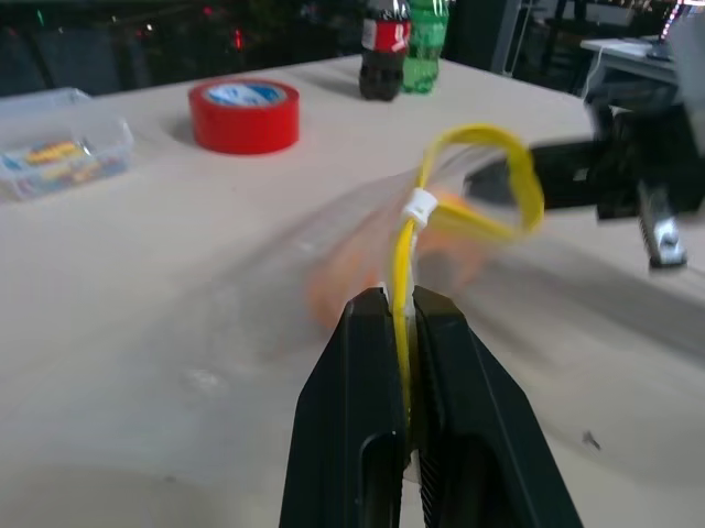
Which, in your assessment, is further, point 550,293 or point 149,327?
point 550,293

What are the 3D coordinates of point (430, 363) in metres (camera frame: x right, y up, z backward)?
(0.012, -0.015, -0.069)

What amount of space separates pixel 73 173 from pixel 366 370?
1.124ft

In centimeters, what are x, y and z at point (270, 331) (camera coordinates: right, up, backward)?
(-4.1, -3.1, -21.7)

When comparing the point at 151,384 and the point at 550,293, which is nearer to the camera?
the point at 151,384

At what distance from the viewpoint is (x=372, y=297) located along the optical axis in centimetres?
8.4

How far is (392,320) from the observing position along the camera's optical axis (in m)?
0.078

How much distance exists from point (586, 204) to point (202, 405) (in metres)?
0.203

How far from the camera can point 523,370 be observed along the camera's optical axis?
211 mm

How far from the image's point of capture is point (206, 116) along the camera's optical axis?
15.08 inches

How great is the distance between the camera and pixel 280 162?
38.9 centimetres

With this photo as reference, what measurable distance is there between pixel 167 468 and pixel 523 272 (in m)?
0.219

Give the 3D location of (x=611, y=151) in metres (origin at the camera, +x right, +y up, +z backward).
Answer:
(0.116, 0.053, -0.195)

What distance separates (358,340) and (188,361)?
15.0 cm

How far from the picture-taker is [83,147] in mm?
351

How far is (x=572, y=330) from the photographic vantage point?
0.236 metres

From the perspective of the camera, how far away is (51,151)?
34.6 centimetres

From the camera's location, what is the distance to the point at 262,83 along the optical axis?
43.6 cm

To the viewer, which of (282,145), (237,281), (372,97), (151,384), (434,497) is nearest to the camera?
(434,497)

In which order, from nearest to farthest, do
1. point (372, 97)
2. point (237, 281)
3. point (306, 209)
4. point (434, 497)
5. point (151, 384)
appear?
point (434, 497)
point (151, 384)
point (237, 281)
point (306, 209)
point (372, 97)

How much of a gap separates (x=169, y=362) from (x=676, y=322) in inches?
10.64

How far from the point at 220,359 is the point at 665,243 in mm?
203

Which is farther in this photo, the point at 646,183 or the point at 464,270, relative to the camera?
the point at 464,270
